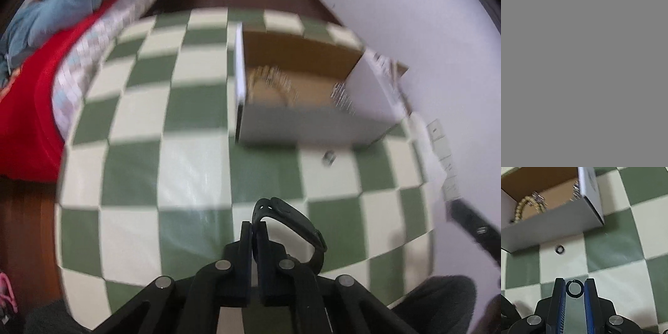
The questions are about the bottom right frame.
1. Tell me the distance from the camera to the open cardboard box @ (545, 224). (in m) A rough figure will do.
0.24 m
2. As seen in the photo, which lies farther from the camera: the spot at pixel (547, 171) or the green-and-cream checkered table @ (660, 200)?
the spot at pixel (547, 171)
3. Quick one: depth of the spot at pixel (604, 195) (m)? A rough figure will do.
0.28 m
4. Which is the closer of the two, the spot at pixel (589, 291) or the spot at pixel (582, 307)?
the spot at pixel (589, 291)
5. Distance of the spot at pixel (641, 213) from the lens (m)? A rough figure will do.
0.24 m
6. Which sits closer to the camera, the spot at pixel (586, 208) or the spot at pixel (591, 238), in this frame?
the spot at pixel (586, 208)
